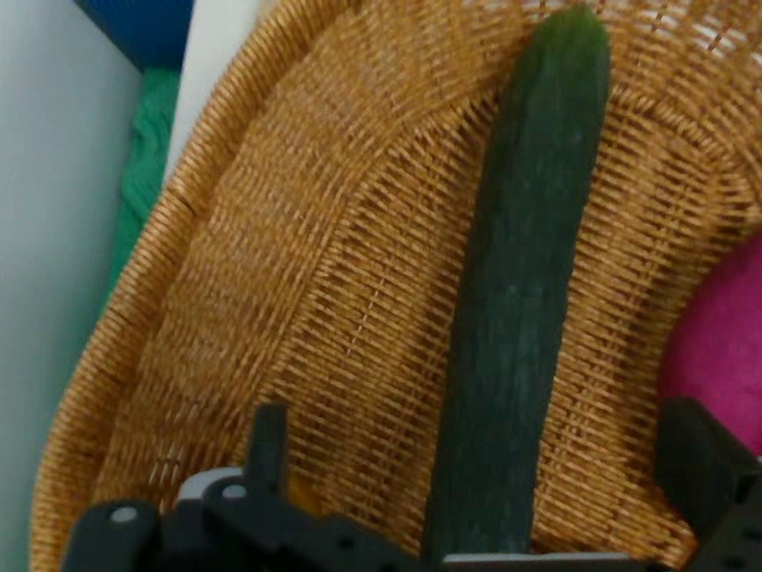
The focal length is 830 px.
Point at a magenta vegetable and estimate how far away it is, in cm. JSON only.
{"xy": [721, 346], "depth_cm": 28.2}
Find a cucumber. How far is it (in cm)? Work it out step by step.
Pixel: (508, 318)
Edges: (463, 276), (567, 294)
Apparent size = sqrt((567 - 463)^2 + (294 - 276)^2) = 106 px
Actual size ≈ 3.6 cm
Depth = focal length * actual size / apparent size = 830 * 3.6 / 106 = 28.2 cm
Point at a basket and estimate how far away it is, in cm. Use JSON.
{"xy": [291, 275], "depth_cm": 33.8}
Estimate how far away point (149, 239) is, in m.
0.29
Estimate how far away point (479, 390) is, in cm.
28.5
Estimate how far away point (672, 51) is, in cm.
32.6
